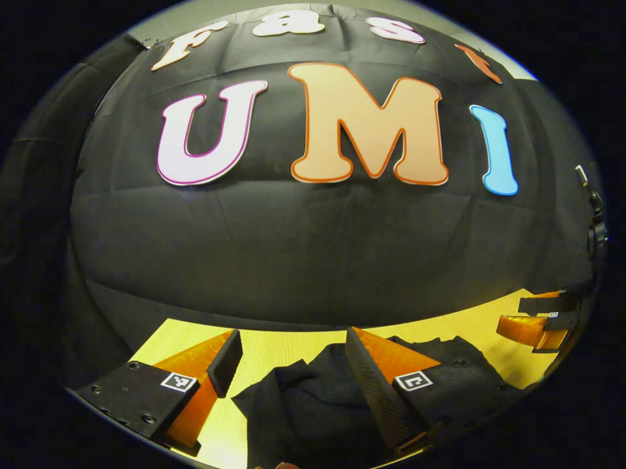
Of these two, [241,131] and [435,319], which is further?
[435,319]

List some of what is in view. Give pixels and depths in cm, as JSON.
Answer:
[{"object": "yellow wooden table", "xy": [277, 344], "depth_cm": 32.1}]

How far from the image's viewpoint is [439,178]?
36.3 cm

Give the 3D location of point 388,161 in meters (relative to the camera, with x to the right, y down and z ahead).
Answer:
(0.147, -0.157, 0.354)

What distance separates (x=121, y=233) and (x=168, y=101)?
16.51 inches

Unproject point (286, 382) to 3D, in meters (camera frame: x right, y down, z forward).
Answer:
(-0.030, 0.226, 0.210)

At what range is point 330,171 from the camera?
0.348 meters

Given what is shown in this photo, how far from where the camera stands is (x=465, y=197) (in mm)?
368

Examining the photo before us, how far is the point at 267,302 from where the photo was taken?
39.9cm

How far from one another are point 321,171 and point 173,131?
0.373 metres

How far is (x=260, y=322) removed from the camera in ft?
1.340

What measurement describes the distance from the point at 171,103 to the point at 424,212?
68.2 centimetres

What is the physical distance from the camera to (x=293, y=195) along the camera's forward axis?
14.02 inches

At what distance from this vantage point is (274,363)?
0.876 feet

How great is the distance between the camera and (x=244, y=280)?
38.5cm

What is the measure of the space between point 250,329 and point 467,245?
0.544 m
